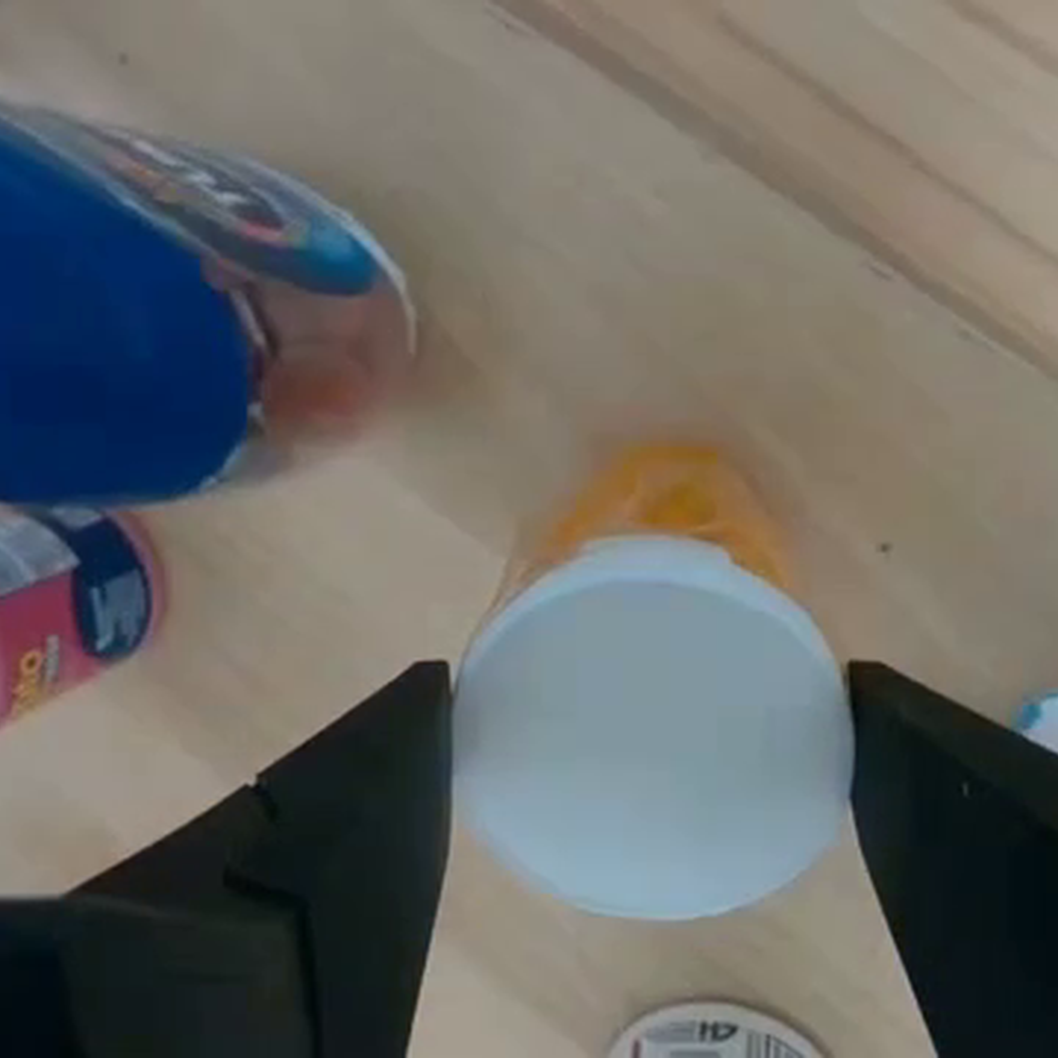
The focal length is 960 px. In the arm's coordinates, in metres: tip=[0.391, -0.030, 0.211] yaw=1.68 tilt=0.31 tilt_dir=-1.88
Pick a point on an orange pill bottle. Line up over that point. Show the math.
Orange pill bottle: pixel (653, 715)
Where the gripper would land: (657, 698)
Gap right in the image ≈ 0.000 m
Gap up in the image ≈ -0.001 m
Image right, in the arm's axes = (cos(yaw), sin(yaw)) = (cos(1.68), sin(1.68)) = (-0.109, 0.994)
Image up, in the arm's axes = (-sin(yaw), cos(yaw)) = (-0.994, -0.109)
Move = gap right × image right + gap up × image up = 0.000 × (-0.109, 0.994) + (-0.001) × (-0.994, -0.109) = (0.001, 0.000) m
New position = tip + move = (0.391, -0.030) + (0.001, 0.000) = (0.392, -0.030) m
Length of the move = √(0.001² + 0.000²) = 0.001 m
Already lined up (within 0.02 m)? 0.001 < 0.02, so yes
